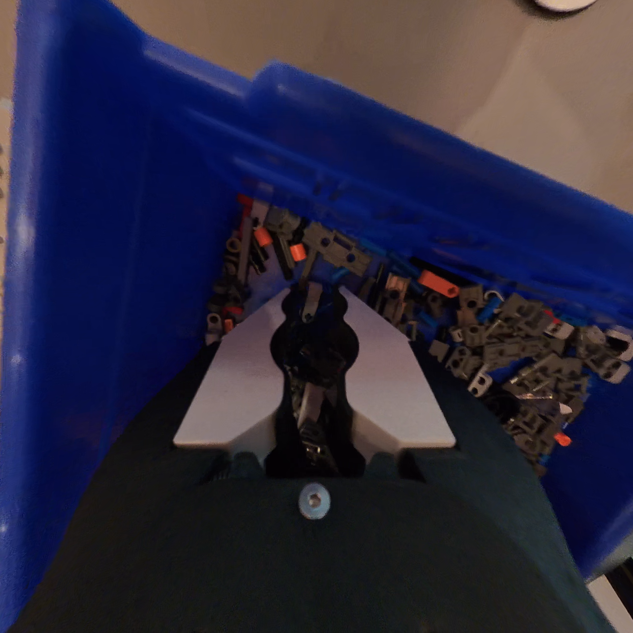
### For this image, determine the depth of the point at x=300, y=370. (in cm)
16.3cm.

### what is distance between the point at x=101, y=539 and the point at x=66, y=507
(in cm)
5.5cm.

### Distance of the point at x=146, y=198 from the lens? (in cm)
7.0cm.

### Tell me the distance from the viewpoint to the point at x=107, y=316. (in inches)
2.8in.

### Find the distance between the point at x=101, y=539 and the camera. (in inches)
1.9in.

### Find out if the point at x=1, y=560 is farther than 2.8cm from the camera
Yes.

